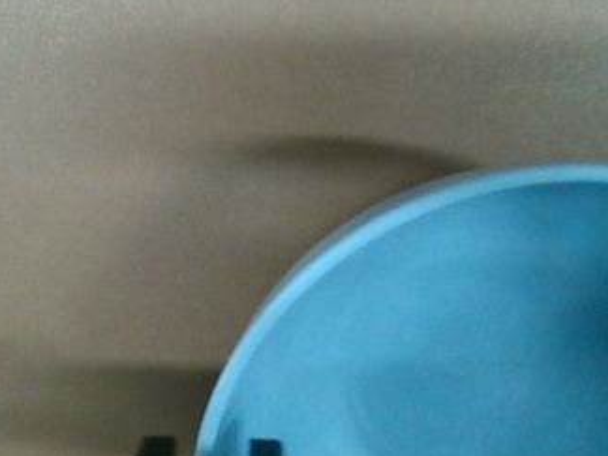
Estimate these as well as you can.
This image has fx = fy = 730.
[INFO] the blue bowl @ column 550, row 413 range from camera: 0.20 metres.
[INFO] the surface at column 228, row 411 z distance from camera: 0.14 metres.
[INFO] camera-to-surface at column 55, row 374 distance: 0.19 metres.
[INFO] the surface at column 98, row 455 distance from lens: 0.20 metres.
